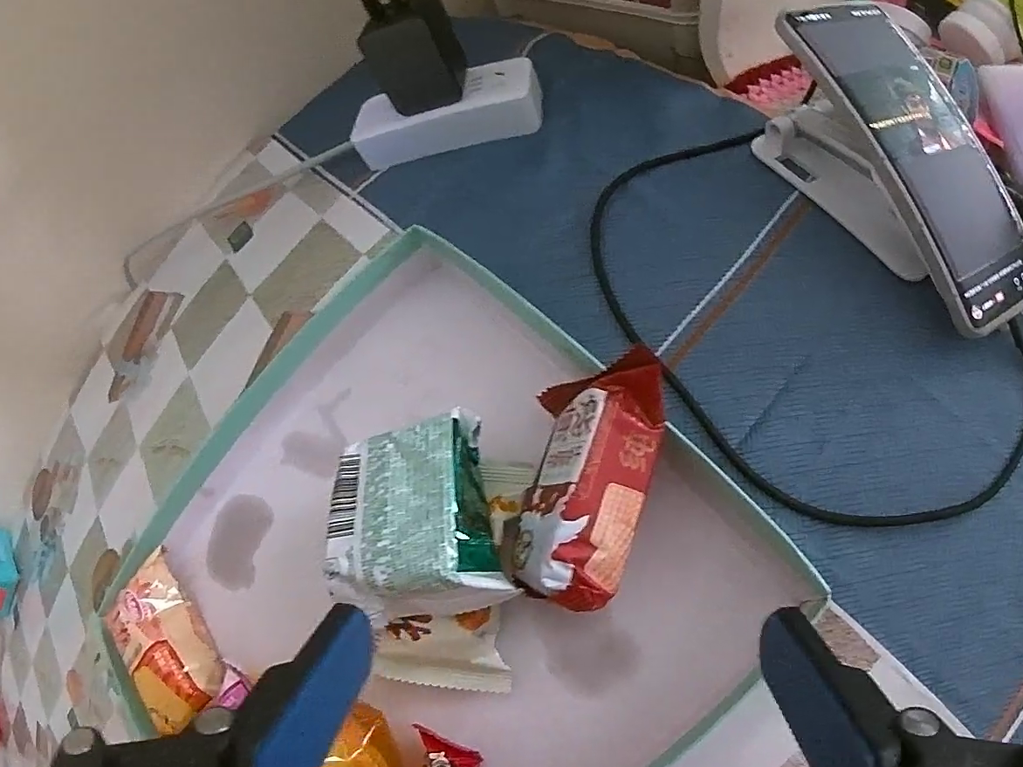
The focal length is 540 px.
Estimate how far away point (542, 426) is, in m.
0.213
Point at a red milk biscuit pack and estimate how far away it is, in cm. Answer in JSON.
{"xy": [583, 504], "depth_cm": 15.7}
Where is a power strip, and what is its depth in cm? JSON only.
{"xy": [500, 102], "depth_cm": 25.0}
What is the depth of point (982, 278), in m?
0.162
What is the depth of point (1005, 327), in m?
0.175
